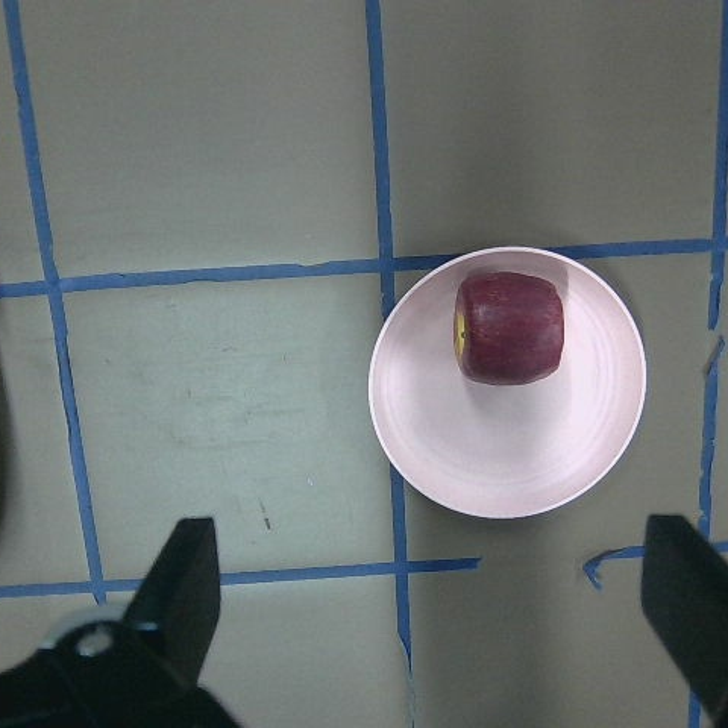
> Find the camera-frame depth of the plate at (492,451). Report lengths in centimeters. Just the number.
53.5
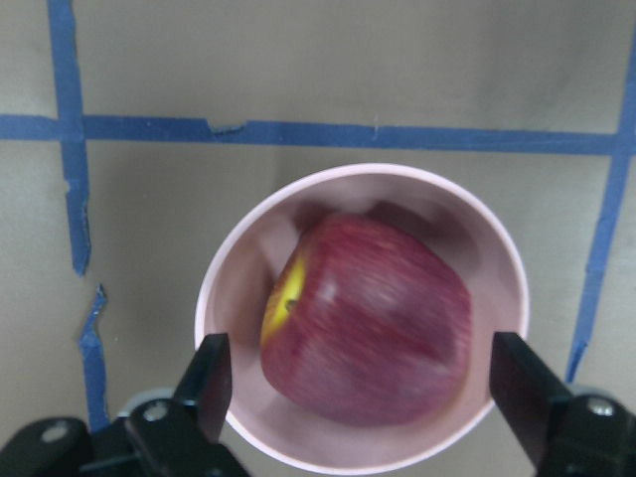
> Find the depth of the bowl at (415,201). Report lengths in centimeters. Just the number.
19.6
